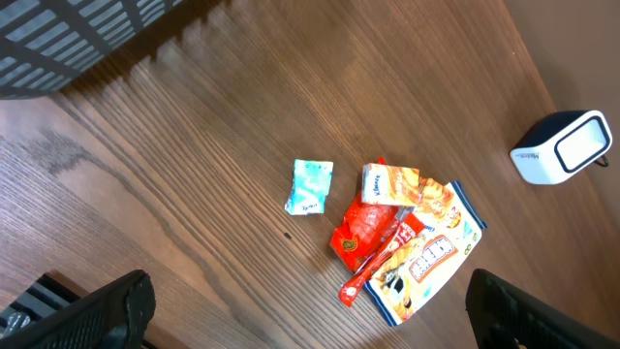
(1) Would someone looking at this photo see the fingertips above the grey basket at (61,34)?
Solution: Nope.
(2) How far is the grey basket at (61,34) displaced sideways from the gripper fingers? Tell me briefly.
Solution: Maybe 0.165 meters to the left.
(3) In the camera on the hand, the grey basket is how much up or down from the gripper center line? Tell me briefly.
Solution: Estimate: 0.065 meters up.
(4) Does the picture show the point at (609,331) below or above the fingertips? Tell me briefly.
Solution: In the picture, the point at (609,331) is below the fingertips.
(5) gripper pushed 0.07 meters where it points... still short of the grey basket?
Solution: Yep.
